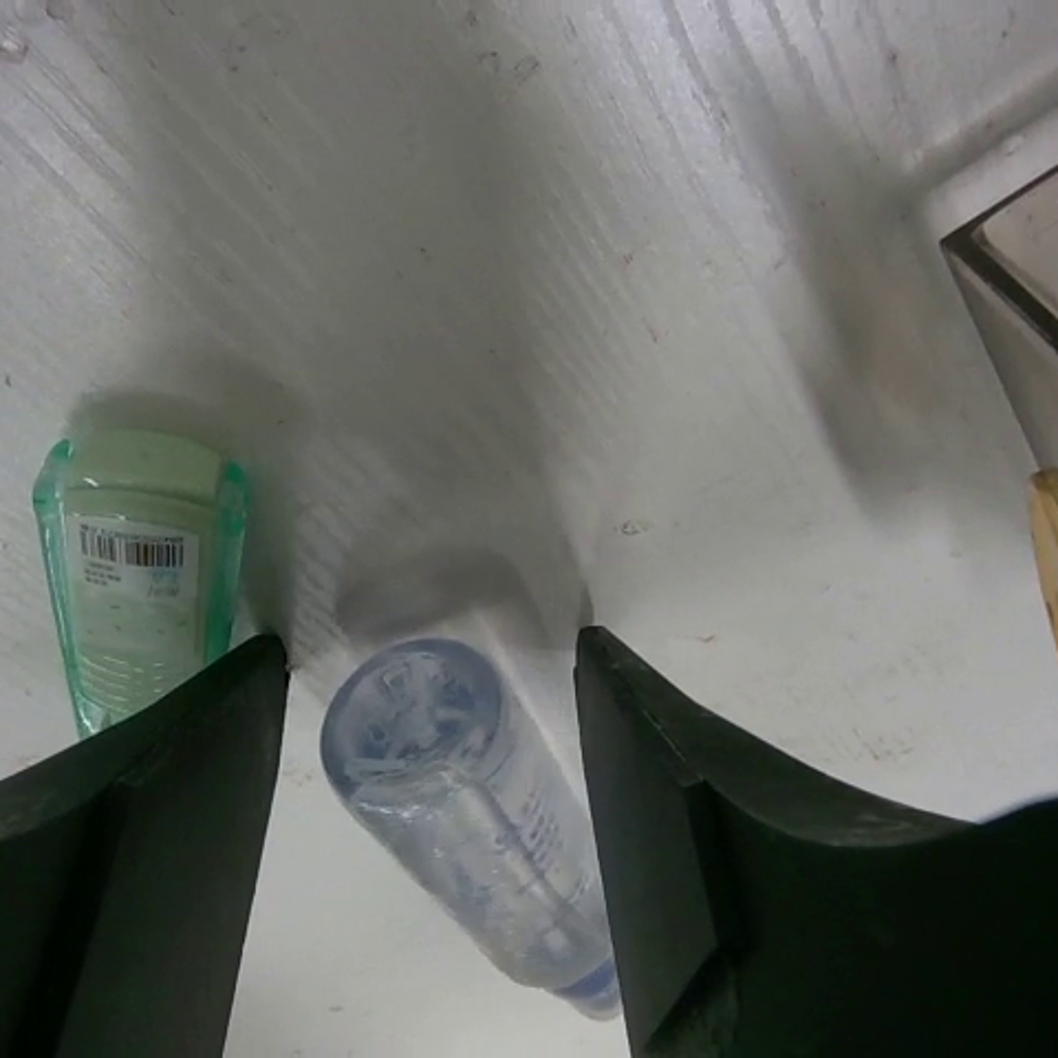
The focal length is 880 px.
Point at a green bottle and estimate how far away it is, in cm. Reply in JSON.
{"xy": [139, 512], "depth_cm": 11.0}
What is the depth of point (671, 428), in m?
0.121
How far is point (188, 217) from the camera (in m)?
0.097
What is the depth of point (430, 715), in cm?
14.2
